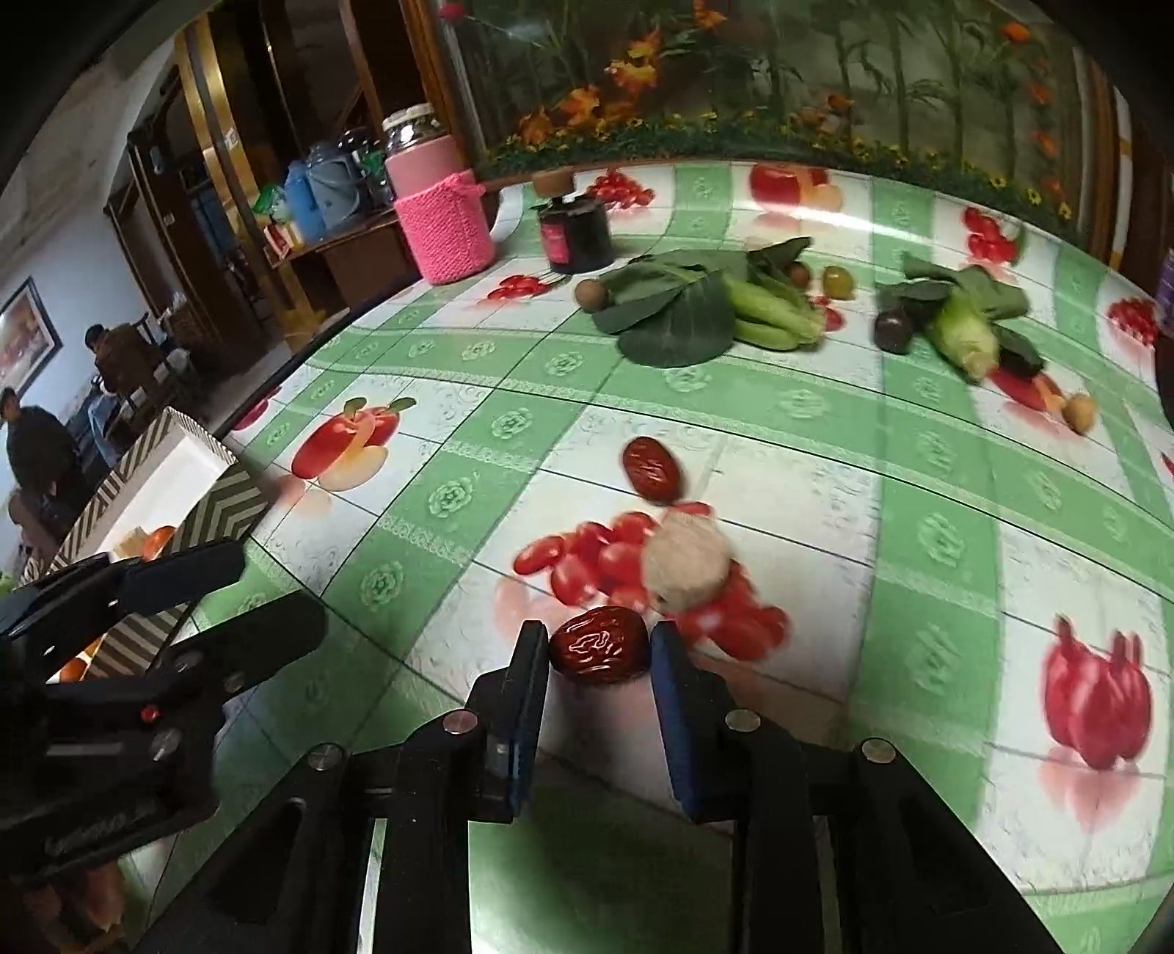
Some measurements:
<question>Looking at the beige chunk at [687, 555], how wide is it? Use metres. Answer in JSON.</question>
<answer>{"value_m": 0.026}</answer>
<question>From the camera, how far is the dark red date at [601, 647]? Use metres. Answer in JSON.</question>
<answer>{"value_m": 0.115}</answer>
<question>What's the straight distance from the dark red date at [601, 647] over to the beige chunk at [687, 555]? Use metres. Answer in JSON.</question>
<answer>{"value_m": 0.036}</answer>
